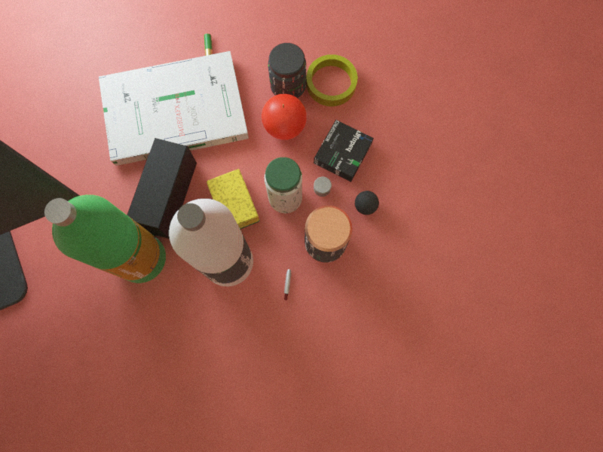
depth of the spot at (186, 427)
(A) 38 cm
(B) 82 cm
(C) 119 cm
(D) 56 cm
(B)

Distance from camera: which is greater, the jar seen at (283, 184) or the box seen at (343, 151)?
(A) the jar
(B) the box
(B)

How far away from the viewer does the spot at (219, 261) sit?
(A) 66 cm
(B) 32 cm
(A)

